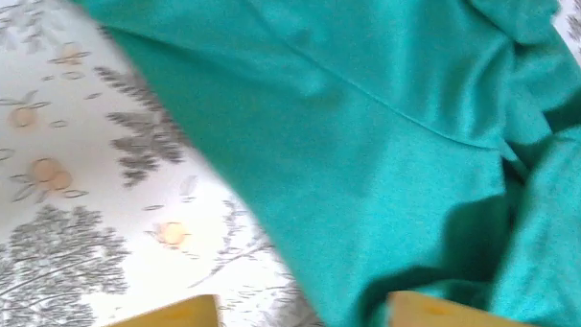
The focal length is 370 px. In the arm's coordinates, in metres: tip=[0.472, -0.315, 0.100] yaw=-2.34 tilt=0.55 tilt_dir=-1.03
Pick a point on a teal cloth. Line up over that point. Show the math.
Teal cloth: at (388, 96)
Spot straight below the gripper: (281, 266)
Offset right in the image ~ 0.045 m
Offset up in the image ~ 0.071 m
Image right, in the arm's axes = (cos(yaw), sin(yaw)) = (cos(-2.34), sin(-2.34)) = (-0.696, -0.718)
Image up, in the arm's axes = (-sin(yaw), cos(yaw)) = (0.718, -0.696)
Move = offset right * image right + offset up * image up = 0.045 * (-0.696, -0.718) + 0.071 * (0.718, -0.696) = (0.020, -0.082) m
New position = tip + move = (0.472, -0.315) + (0.020, -0.082) = (0.492, -0.397) m
Length of the move = sqrt(0.020**2 + (-0.082)**2) = 0.084 m
Lined up before moving (within 0.02 m)? 0.084 >= 0.02, so no
